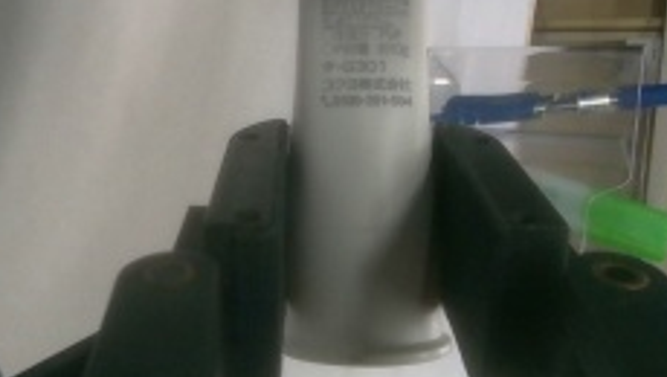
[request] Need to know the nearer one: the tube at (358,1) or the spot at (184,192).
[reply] the tube at (358,1)
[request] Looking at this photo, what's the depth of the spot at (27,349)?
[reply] 5.6 inches
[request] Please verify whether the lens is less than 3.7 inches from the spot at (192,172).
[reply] nope
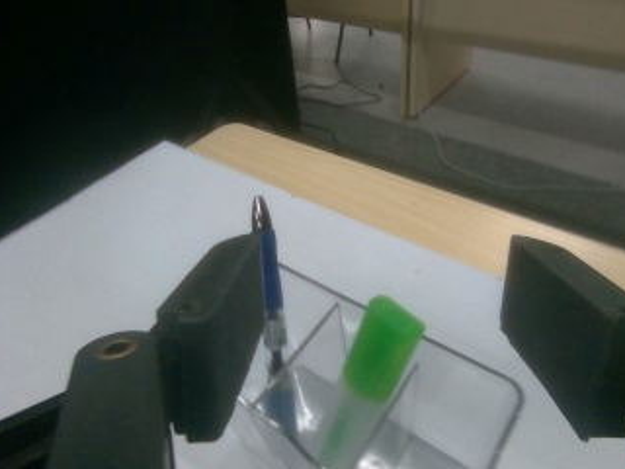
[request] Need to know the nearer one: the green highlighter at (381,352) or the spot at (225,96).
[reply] the green highlighter at (381,352)
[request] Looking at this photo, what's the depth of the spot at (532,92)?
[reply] 71.4 inches
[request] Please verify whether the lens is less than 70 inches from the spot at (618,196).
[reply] yep
